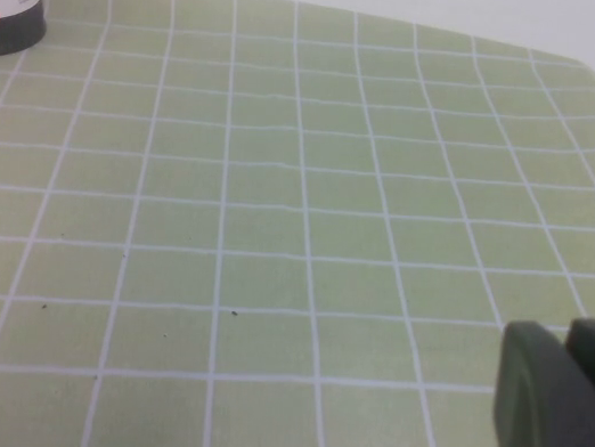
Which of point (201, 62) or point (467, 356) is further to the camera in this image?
point (201, 62)

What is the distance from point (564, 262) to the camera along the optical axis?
1.455 feet

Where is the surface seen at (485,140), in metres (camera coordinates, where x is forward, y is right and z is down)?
(0.537, 0.145, -0.064)

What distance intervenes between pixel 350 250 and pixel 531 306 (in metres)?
0.112

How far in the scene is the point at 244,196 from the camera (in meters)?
0.443

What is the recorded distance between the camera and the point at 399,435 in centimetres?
32.2

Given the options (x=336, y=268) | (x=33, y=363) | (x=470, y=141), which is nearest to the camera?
(x=33, y=363)

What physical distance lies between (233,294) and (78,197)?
0.392 feet

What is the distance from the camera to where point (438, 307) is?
0.394 metres

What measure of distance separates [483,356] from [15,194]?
0.938 ft

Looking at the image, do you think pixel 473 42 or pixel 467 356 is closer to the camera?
pixel 467 356

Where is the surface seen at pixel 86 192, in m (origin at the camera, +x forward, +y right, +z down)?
(0.423, -0.130, -0.019)

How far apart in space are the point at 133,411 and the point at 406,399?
0.131 m

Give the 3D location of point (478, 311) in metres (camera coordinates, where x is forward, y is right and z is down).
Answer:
(0.396, 0.104, 0.051)

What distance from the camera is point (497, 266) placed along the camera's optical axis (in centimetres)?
43.1

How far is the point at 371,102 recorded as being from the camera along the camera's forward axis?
54.5 cm

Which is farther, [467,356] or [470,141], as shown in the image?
[470,141]

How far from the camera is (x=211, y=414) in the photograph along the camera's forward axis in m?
0.313

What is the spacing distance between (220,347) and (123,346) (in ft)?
0.155

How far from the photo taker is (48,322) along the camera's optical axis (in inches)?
13.35

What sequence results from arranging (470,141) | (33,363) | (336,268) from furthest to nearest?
(470,141), (336,268), (33,363)

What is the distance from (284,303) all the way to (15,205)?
16.9 cm

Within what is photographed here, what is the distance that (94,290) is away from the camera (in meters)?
0.361
